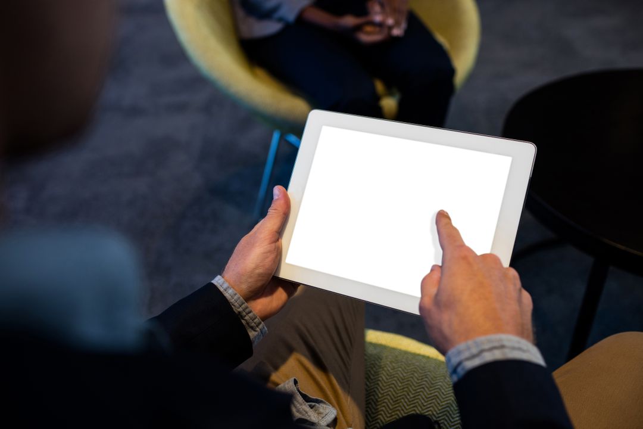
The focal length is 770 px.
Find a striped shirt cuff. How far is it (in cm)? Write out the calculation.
Position in the image: (490, 353)
Edge pixels: (446, 359), (535, 347)
Size in the image = sqrt((535 - 446)^2 + (359 - 347)^2) = 90 px
True size ≈ 7.7 cm
Distance from the camera = focal length * true size / size in the image = 770 * 7.7 / 90 = 65.9 cm
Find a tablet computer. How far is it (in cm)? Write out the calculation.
Position in the image: (395, 202)
Edge pixels: (283, 229), (530, 171)
Size in the image = sqrt((530 - 283)^2 + (229 - 171)^2) = 254 px
True size ≈ 28.3 cm
Distance from the camera = focal length * true size / size in the image = 770 * 28.3 / 254 = 85.8 cm
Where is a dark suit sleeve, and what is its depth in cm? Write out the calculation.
Position in the image: (206, 326)
Edge pixels: (169, 307), (251, 350)
Size in the image = sqrt((251 - 169)^2 + (350 - 307)^2) = 93 px
True size ≈ 9.7 cm
Distance from the camera = focal length * true size / size in the image = 770 * 9.7 / 93 = 80.3 cm
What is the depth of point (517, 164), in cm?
83.6
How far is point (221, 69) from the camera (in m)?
1.232
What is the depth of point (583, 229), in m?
1.018
